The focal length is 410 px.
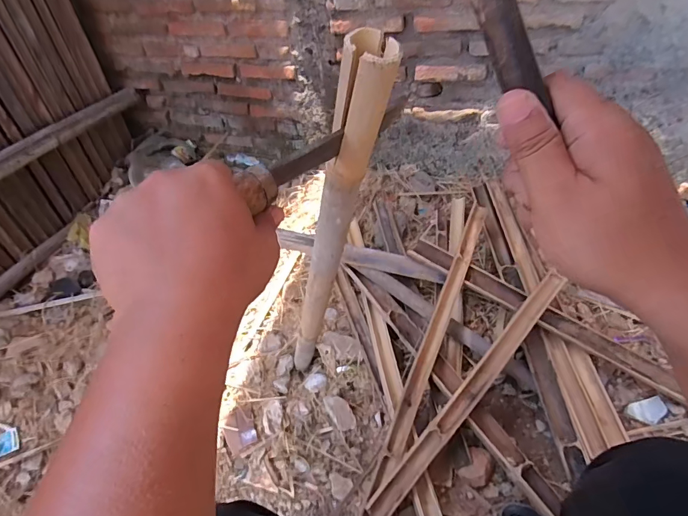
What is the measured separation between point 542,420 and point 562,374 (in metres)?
0.106

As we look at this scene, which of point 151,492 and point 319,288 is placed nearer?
point 151,492

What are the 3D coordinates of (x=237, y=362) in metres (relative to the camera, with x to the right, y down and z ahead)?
(-0.255, 0.251, 0.984)

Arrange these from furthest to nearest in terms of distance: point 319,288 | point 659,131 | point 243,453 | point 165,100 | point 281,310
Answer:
point 165,100 → point 659,131 → point 281,310 → point 243,453 → point 319,288

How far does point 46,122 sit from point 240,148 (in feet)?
2.136

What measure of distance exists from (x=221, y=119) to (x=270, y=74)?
12.58 inches

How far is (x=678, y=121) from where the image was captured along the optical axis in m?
1.193

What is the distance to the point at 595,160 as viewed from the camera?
0.627 ft

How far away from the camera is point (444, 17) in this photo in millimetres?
1204

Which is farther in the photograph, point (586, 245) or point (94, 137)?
point (94, 137)

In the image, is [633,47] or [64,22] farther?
[64,22]

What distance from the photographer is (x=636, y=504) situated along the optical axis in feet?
1.245

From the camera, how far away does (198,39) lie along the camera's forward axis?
150.0 cm

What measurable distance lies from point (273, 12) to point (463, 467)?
1.423 m

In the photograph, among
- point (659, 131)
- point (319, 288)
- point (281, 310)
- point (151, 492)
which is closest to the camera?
point (151, 492)

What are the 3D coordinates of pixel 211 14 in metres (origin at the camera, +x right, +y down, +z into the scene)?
(-0.462, -0.854, 1.435)

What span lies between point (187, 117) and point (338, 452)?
1.461 meters

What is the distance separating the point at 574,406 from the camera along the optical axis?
2.773 ft

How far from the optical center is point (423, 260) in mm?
1027

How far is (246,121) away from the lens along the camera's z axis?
5.382 feet

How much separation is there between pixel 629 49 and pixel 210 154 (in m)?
1.458

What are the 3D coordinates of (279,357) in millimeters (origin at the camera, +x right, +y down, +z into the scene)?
(-156, 240, 988)

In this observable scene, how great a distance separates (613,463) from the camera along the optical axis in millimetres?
403
